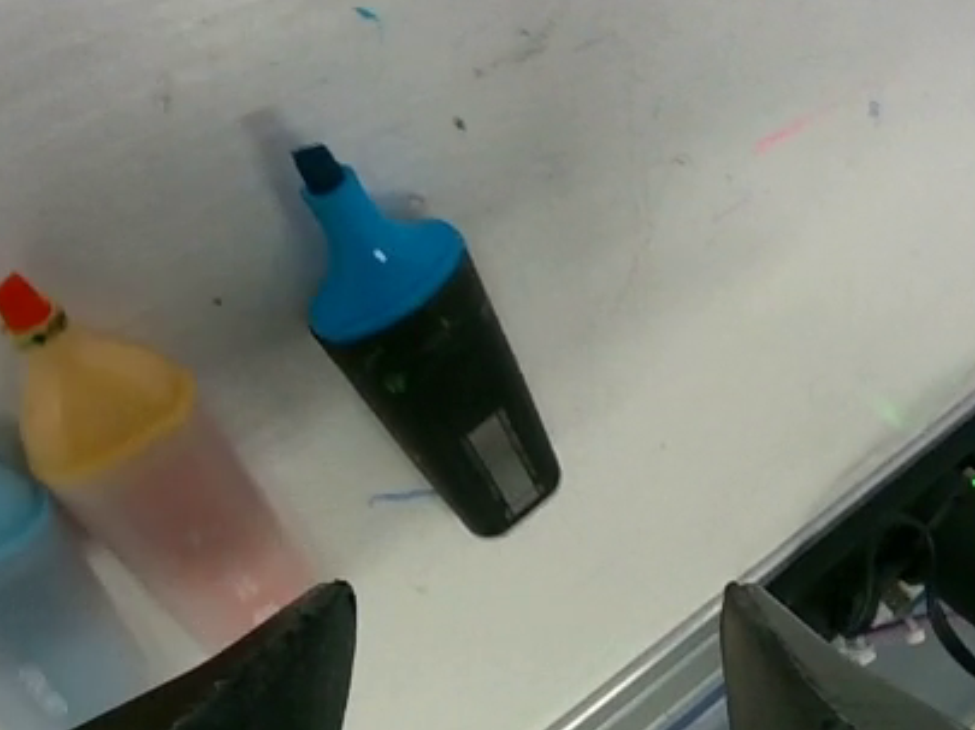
<question>Say how far the tool tip is from the red cap seen at (18, 299). Use cm. Return JSON.</question>
<answer>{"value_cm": 8.3}</answer>
